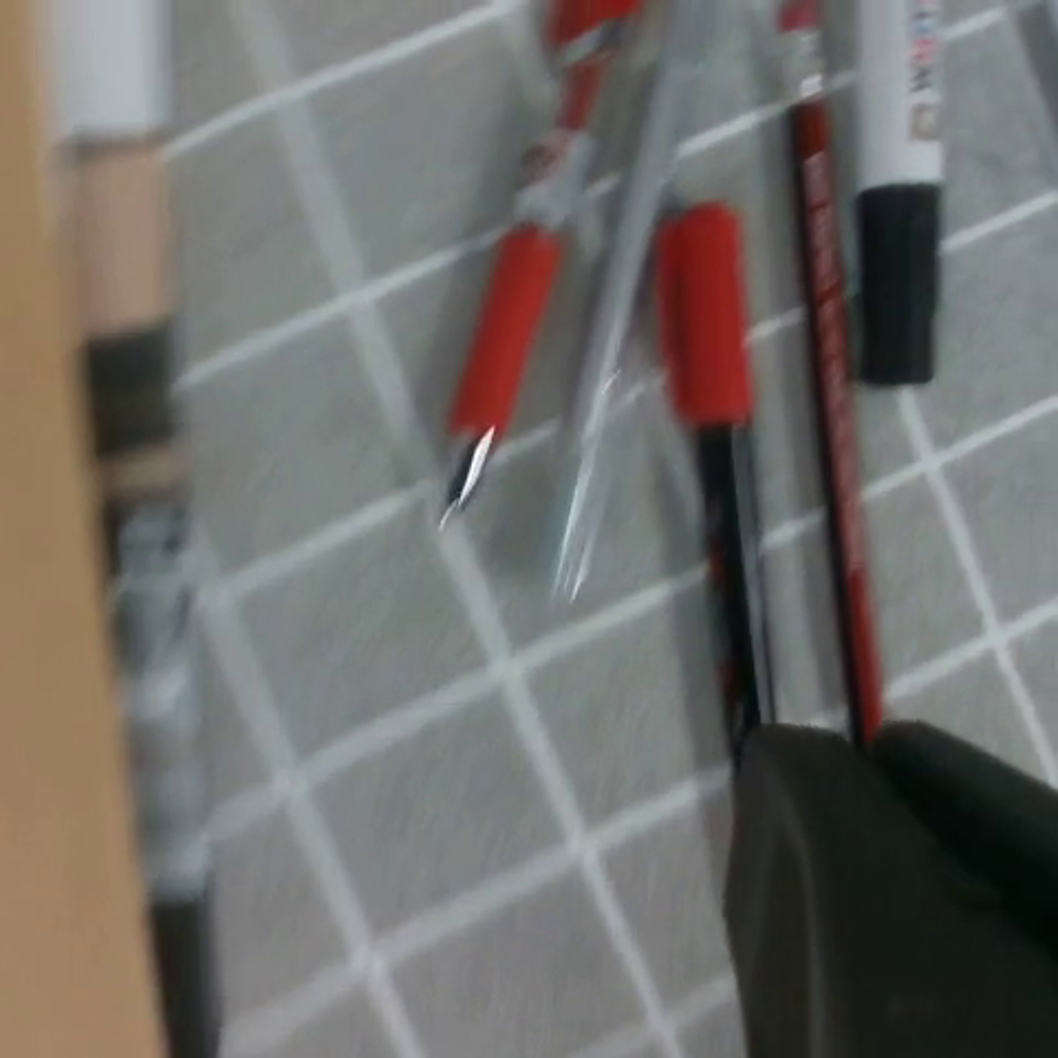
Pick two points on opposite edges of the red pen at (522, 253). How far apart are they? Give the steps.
Physical size ~ 1.2 cm
Edge pixels: (498, 246), (557, 263)
Apparent size = sqrt((557 - 498)**2 + (263 - 246)**2) = 61 px
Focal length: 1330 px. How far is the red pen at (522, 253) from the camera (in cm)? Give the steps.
Depth = focal length * physical size / apparent size = 1330 * 1.2 / 61 = 26.2 cm
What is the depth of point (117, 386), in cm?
25.1
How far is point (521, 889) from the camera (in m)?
0.269
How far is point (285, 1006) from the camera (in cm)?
26.4
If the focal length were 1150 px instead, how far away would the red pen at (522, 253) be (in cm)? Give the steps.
Depth = focal length * physical size / apparent size = 1150 * 1.2 / 61 = 22.6 cm
